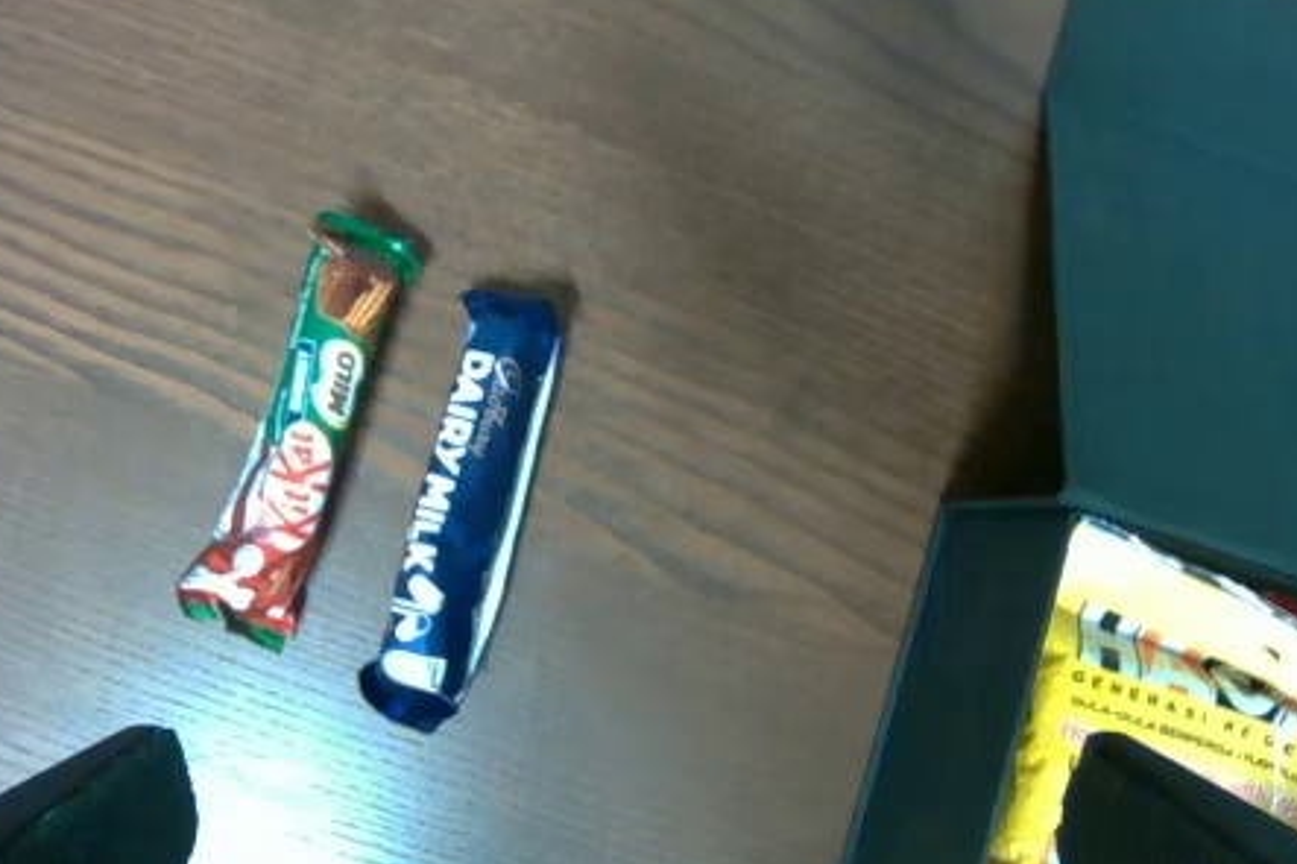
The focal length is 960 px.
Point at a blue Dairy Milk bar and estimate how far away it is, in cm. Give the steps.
Position in the image: (458, 502)
Edges: (409, 725), (527, 290)
Apparent size = sqrt((527 - 409)**2 + (725 - 290)**2) = 451 px
Physical size ~ 14.5 cm
Distance = focal length * physical size / apparent size = 960 * 14.5 / 451 = 30.9 cm
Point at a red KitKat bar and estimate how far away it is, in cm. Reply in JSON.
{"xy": [300, 429], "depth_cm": 29.9}
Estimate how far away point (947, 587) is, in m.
0.33
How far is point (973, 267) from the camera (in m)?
0.35
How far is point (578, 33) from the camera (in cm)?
34.4
